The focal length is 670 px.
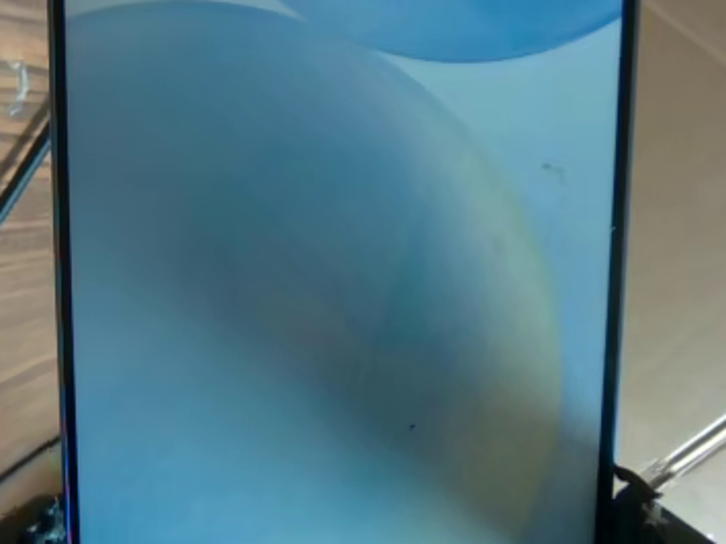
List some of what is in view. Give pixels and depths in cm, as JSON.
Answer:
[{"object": "phone", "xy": [332, 315], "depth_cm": 8.0}]

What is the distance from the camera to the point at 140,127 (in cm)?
7.3

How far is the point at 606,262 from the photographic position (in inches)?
3.19

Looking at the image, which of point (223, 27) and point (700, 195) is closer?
point (223, 27)

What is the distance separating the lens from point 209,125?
0.07m

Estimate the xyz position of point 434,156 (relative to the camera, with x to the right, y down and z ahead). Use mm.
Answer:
(8, -13, 77)

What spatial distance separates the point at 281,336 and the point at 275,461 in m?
0.02

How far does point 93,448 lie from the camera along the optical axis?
0.08 metres

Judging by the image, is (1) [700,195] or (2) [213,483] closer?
(2) [213,483]

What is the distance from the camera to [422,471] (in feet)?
0.28

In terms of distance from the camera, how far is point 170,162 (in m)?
0.07

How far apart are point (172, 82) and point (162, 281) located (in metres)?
0.02

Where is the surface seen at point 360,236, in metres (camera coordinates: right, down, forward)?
(0.000, -0.004, 0.078)

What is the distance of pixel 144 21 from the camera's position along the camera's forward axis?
71mm

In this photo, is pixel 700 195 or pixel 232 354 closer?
pixel 232 354

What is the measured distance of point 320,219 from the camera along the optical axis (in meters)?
0.08

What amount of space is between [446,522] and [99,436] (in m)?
0.05

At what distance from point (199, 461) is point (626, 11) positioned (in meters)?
0.07
